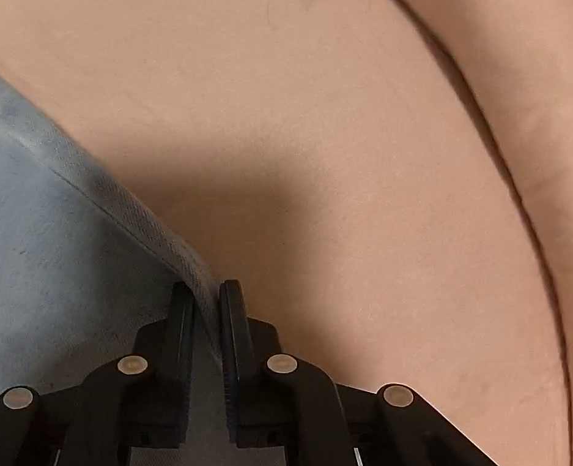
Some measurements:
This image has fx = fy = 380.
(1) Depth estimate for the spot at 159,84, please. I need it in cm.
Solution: 11.0 centimetres from the camera.
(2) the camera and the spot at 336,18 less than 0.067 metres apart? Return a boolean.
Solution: false
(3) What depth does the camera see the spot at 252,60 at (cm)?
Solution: Close to 12.6 centimetres.
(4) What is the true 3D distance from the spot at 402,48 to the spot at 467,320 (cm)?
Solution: It comes to 12.9 centimetres.
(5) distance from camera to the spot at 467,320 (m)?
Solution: Somewhere near 0.155 metres.
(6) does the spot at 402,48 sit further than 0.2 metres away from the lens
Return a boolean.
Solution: false
